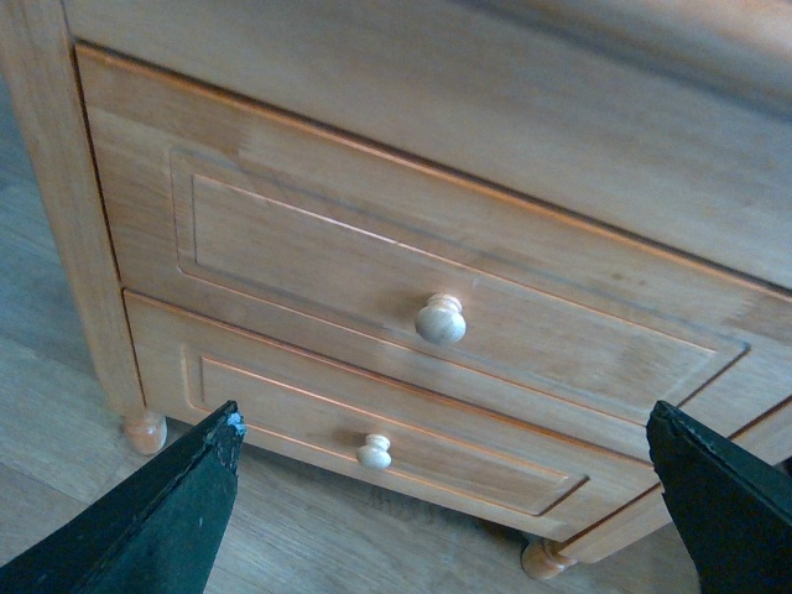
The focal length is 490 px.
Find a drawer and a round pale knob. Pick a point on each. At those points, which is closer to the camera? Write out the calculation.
Drawer: pixel (312, 408), depth: about 34.9 cm
Round pale knob: pixel (441, 324), depth: about 23.8 cm
Compare the depths: 23.8 < 34.9
Closer: round pale knob
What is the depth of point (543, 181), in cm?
19.3
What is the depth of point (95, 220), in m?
0.257
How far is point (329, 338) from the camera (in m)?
0.289
